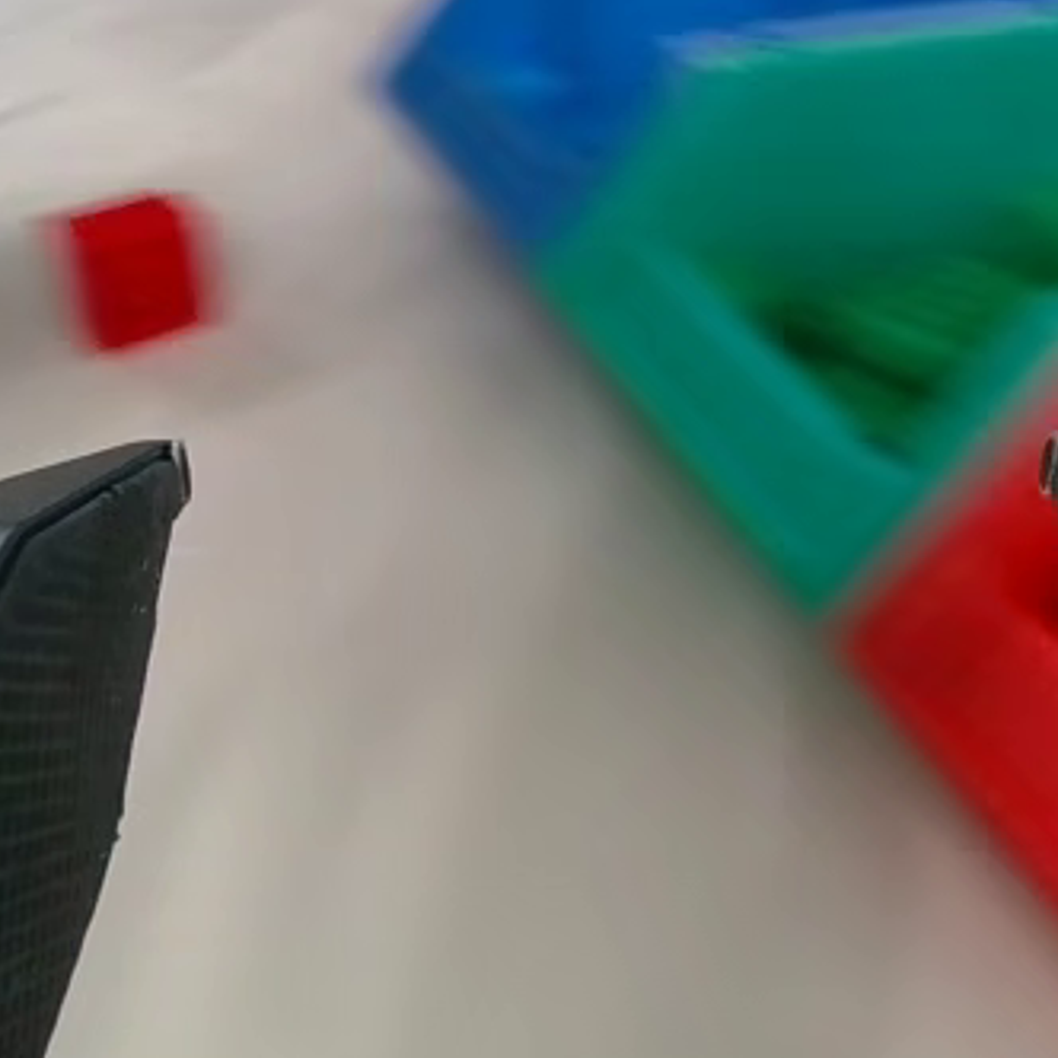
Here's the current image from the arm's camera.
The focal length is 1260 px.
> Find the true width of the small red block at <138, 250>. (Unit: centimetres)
3.2
